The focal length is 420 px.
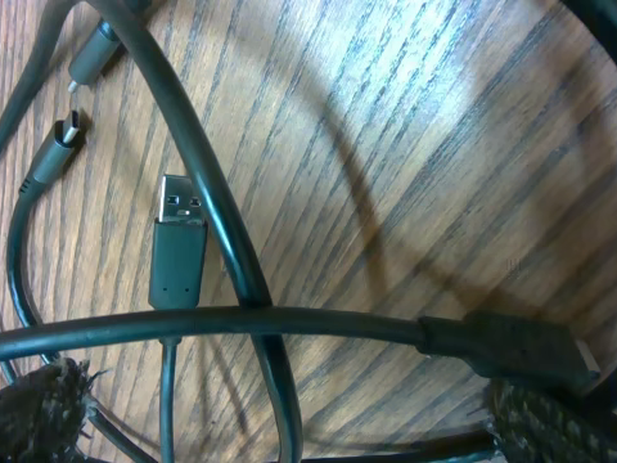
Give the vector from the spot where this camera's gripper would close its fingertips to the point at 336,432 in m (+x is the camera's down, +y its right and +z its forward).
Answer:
(0.027, 0.011, 0.031)

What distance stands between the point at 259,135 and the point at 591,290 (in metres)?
0.082

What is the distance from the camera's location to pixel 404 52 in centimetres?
8.6

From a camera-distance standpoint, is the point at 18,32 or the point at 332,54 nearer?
the point at 332,54

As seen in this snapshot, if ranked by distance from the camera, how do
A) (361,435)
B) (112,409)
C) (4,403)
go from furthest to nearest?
(112,409) > (361,435) > (4,403)

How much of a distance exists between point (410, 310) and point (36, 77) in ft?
0.450

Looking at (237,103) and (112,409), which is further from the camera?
(112,409)

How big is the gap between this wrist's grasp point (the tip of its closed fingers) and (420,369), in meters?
0.034

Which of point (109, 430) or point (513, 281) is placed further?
point (109, 430)

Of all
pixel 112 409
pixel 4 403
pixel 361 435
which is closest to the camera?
pixel 4 403

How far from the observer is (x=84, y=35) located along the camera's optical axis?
0.121 meters

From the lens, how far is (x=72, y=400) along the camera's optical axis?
87 mm

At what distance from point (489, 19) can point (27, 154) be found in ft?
0.511

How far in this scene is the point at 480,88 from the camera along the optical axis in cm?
8.2

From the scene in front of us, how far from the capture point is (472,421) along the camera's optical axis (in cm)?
10.6

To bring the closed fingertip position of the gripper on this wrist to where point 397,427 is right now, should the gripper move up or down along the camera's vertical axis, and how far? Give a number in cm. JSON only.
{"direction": "down", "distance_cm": 2.0}

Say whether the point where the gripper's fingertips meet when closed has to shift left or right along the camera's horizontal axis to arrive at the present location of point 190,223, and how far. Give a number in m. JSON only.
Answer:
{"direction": "left", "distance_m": 0.030}

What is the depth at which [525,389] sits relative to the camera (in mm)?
87

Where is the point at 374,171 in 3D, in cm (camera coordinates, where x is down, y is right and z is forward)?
(-1.4, 1.5, 9.7)

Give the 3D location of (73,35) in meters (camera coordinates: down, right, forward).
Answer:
(-0.059, -0.071, 0.122)

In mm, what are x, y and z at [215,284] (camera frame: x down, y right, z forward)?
(17, -29, 129)

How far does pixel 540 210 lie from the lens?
8.5cm

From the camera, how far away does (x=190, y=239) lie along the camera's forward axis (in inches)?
4.59

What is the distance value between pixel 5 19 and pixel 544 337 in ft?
0.592

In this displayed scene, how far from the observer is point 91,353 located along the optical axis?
0.564 feet

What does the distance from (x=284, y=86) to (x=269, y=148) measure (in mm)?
16

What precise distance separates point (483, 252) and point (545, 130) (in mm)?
28
